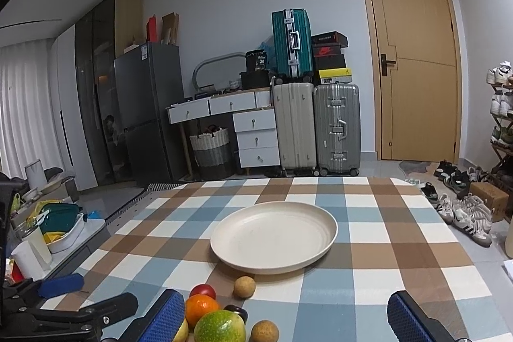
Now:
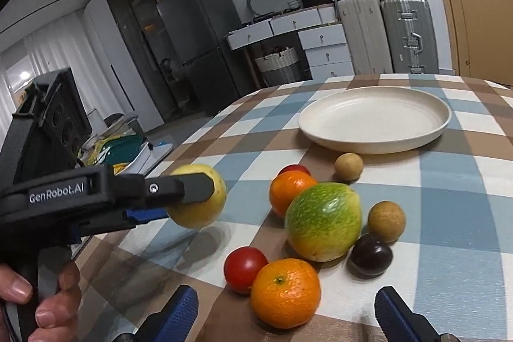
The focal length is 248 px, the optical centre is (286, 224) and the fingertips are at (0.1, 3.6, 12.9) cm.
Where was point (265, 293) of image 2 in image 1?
out of view
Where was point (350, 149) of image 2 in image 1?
[247, 271]
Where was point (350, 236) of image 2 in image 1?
out of view
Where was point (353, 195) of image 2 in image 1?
[238, 320]
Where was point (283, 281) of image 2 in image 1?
out of view
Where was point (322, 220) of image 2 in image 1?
[215, 338]
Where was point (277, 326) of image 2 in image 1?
out of view
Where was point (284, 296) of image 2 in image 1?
out of view
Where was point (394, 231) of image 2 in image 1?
out of view
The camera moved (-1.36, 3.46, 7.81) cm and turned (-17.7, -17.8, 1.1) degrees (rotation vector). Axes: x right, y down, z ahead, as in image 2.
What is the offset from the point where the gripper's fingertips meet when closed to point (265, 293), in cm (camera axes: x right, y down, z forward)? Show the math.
Match in image 1: out of view, so can't triangulate
Depth by eye ≈ 12.4 cm
Right of the camera ≈ -1.1 cm
Down from the camera ≈ 3.6 cm
Offset = (right, down, depth) - fingertips = (-1.1, 3.6, 12.4) - (0.1, 3.6, 12.9) = (-1.2, 0.0, -0.5) cm
Is that point where the fingertips would close? yes
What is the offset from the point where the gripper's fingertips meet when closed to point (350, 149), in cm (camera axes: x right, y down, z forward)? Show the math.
Match in image 1: (247, 271)
Lens distortion: too large to triangulate
Depth by eye ≈ 22.0 cm
Right of the camera ≈ 6.1 cm
Down from the camera ≈ -7.0 cm
Offset = (right, down, depth) - fingertips = (6.1, -7.0, 22.0) - (0.1, 3.6, 12.9) = (6.0, -10.6, 9.1) cm
Is that point where the fingertips would close? no
